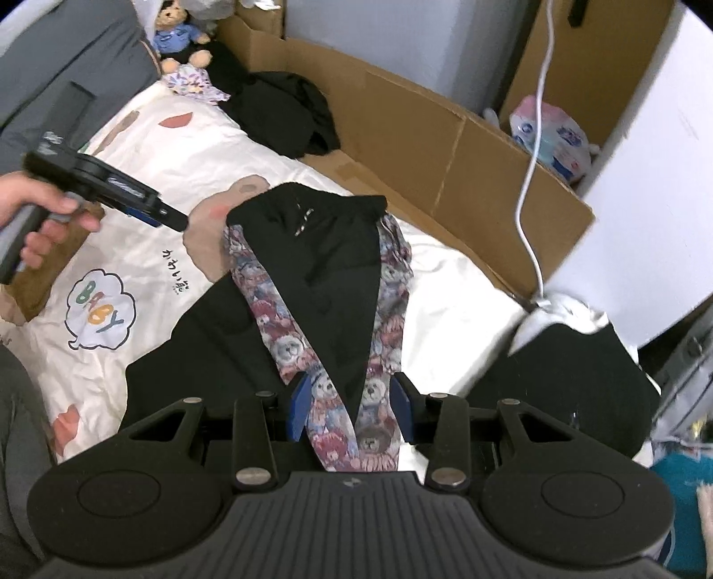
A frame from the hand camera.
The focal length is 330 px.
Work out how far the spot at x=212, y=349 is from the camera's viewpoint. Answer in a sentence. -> From where the picture was taken, the spot at x=212, y=349 is about 39.3 cm away.
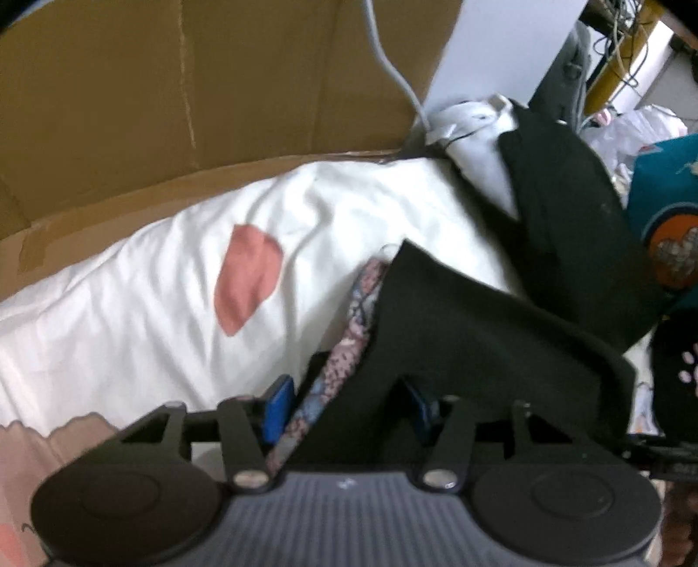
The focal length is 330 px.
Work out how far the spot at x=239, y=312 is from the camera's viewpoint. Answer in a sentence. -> From where the picture was taken, the spot at x=239, y=312 is about 20.8 cm away.
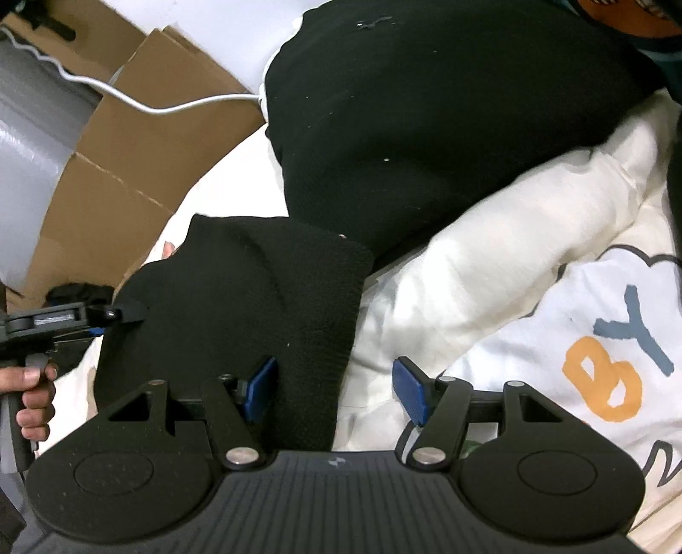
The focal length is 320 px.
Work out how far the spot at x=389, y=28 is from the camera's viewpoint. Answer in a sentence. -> From where the picture was taken, the spot at x=389, y=28 is about 15.5 cm away.
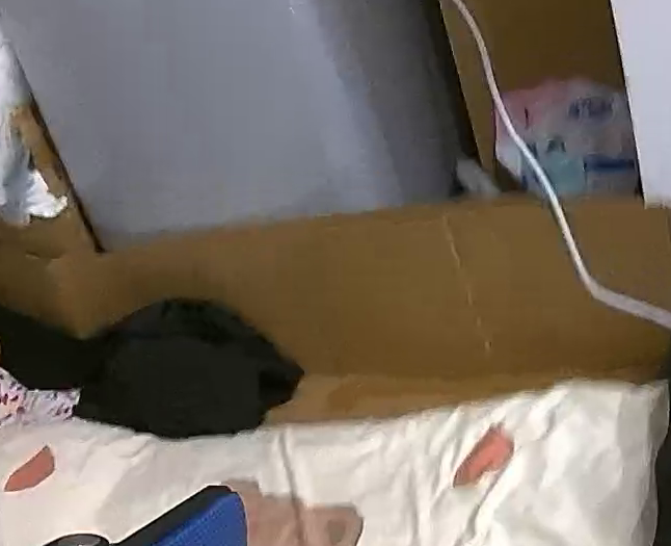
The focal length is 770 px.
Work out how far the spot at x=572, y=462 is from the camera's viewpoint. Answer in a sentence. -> From where the picture was taken, the spot at x=572, y=462 is about 70.3 cm away.
